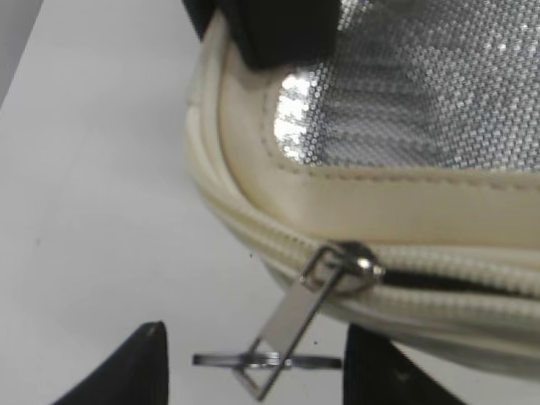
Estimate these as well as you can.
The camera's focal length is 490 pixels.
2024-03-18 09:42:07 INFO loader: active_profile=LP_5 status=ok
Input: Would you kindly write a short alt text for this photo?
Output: Close-up of a cream zippered pouch with a metal zipper pull near a gripper's dark fingers.
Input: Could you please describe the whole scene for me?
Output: A cream-coloured pouch with a shiny, silvery textured panel is seen up close, with a metal zipper pull hanging from its edge. Dark gripper parts show at the bottom of the view, and another dark object touches the pouch near the top. The background is a plain, pale grey surface.
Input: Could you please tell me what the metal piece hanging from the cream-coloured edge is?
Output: A zipper pull
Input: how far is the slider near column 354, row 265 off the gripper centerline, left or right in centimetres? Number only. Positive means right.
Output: 1.6
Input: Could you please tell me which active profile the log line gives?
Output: LP_5
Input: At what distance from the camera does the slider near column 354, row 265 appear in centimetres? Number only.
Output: 8.1
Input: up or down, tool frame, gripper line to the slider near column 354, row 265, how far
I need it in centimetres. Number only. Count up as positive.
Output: 4.0
